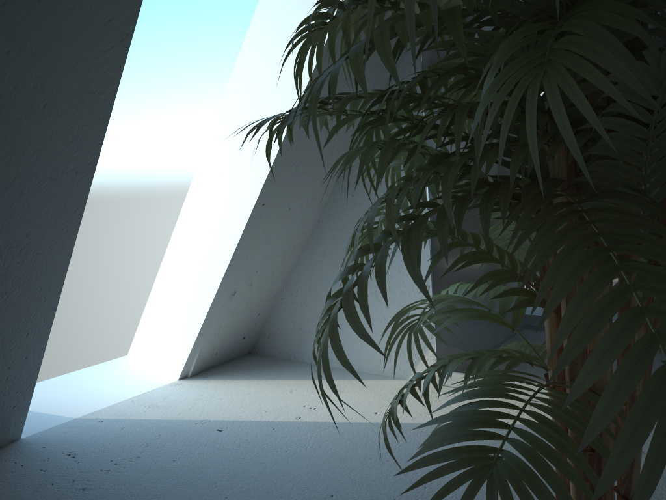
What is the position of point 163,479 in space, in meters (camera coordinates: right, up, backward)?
(-0.48, -0.64, -1.62)

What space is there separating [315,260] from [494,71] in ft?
6.67

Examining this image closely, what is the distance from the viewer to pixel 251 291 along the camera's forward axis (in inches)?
97.3

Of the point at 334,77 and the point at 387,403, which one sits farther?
the point at 387,403

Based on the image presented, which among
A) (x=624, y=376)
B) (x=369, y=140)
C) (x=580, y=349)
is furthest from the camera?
(x=369, y=140)

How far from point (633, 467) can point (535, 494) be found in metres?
0.25

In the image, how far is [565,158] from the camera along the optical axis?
650 mm

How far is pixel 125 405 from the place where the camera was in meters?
2.23

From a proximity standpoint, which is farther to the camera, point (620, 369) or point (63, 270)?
point (63, 270)

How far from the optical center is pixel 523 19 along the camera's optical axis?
21.8 inches

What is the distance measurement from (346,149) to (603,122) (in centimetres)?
178

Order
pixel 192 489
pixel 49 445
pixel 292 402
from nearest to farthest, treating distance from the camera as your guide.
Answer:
1. pixel 192 489
2. pixel 49 445
3. pixel 292 402

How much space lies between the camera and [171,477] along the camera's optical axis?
1630 mm

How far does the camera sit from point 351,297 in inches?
24.1

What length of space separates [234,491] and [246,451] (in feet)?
0.76

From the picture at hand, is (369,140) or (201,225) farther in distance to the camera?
(201,225)

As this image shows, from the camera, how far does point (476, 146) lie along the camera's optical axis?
0.59 m

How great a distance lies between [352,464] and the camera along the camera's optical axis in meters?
1.63

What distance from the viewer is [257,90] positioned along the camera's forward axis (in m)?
2.01

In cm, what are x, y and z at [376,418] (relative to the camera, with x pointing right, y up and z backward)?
(15, -57, -195)

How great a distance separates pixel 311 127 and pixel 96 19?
2.98ft

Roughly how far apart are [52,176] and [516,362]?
119 cm

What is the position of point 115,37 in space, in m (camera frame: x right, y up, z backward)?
(-0.49, 0.48, -1.30)
